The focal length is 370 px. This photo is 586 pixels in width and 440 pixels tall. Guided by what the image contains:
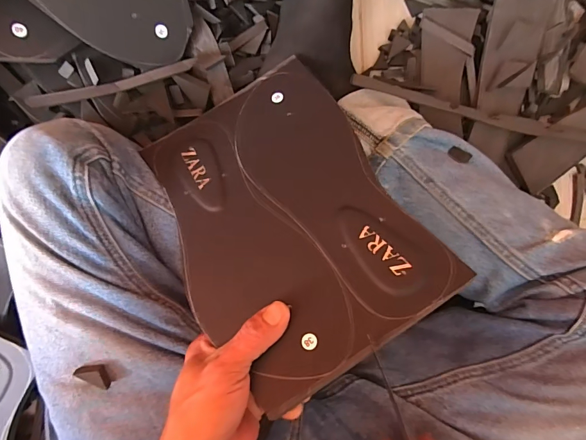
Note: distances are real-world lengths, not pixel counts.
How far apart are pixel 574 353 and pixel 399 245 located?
185 millimetres

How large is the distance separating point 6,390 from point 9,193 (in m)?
0.219

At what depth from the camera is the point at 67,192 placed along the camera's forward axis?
0.284m

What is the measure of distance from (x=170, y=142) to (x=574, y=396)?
0.403 m

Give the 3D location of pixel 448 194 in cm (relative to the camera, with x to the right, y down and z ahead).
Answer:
(14.7, -2.4, 35.2)

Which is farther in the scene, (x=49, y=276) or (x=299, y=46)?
(x=299, y=46)

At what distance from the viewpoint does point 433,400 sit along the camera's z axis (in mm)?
337

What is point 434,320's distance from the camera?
0.397 meters

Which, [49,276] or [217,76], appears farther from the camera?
[217,76]

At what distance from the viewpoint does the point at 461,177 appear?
0.358 metres

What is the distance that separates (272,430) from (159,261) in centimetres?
17.9

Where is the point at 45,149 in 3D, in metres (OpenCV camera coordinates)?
(-0.188, -0.054, 0.283)

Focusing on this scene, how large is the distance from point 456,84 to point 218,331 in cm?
35.9

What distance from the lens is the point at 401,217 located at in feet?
0.922

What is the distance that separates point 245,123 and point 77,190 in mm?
149

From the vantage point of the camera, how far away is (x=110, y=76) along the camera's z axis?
1.196ft

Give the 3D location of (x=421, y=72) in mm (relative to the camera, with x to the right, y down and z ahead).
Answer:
(143, -164, 415)

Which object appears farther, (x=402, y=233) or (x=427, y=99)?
(x=427, y=99)

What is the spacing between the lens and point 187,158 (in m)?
0.332

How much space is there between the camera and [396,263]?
265 millimetres

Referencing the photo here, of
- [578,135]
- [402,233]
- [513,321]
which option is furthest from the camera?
[578,135]

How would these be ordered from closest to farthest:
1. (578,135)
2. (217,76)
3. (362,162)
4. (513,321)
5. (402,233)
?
1. (402,233)
2. (362,162)
3. (513,321)
4. (217,76)
5. (578,135)

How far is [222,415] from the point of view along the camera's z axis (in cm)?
22.6
